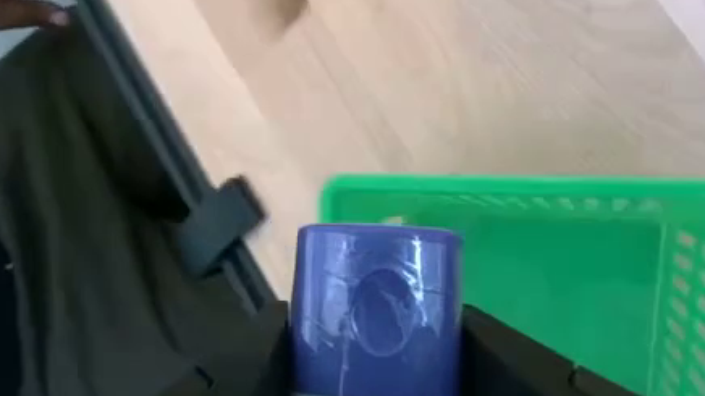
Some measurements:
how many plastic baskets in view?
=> There is one basket.
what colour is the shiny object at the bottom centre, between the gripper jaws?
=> Dark blue
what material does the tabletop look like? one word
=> Wood
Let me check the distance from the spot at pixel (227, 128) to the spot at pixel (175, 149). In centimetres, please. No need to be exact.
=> Approx. 4 cm.
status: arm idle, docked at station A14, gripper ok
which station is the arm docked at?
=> The arm is docked at station A14.
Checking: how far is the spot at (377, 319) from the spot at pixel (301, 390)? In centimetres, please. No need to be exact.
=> Approx. 2 cm.
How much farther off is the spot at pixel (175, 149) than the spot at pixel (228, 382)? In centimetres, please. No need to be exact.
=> Approx. 20 cm.
